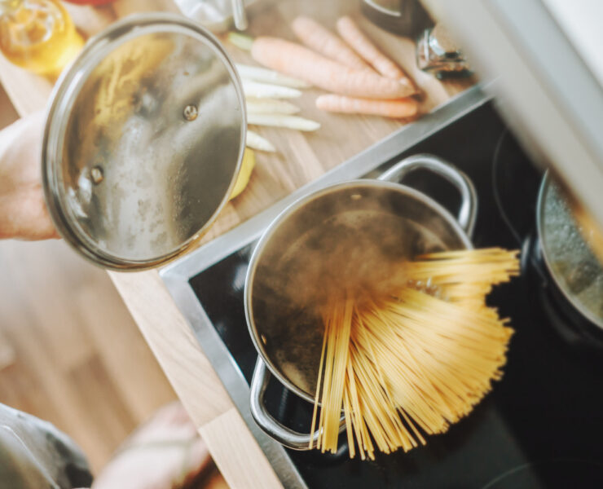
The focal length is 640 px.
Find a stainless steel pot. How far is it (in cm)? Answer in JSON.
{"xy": [332, 262], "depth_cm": 66.2}
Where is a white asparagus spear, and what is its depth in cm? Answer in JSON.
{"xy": [269, 77], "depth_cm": 76.8}
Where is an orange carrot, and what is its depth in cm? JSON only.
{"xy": [324, 70], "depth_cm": 76.6}
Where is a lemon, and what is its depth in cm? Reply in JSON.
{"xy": [244, 172], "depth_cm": 73.0}
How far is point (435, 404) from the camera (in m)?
0.608
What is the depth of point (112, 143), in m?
0.522
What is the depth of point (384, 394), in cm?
62.7
